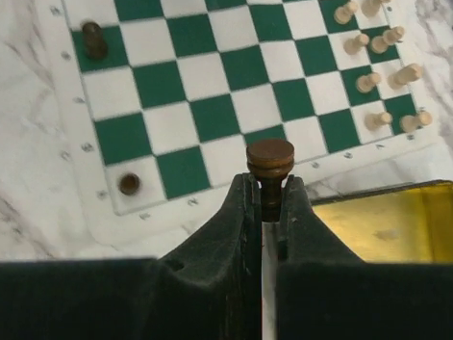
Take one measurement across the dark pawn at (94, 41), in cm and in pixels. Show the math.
Real size ≈ 2.8 cm
Edges: (91, 22), (98, 58)
Apparent size = √((98 − 91)² + (58 − 22)²) = 37 px
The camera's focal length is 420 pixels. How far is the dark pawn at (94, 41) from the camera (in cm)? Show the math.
Distance = focal length × real size / apparent size = 420 × 2.8 / 37 = 31.8 cm
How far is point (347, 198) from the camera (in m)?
0.324
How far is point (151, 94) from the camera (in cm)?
33.6
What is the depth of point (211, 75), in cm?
35.5
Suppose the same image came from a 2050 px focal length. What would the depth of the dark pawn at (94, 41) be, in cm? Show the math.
Distance = focal length × real size / apparent size = 2050 × 2.8 / 37 = 155.1 cm
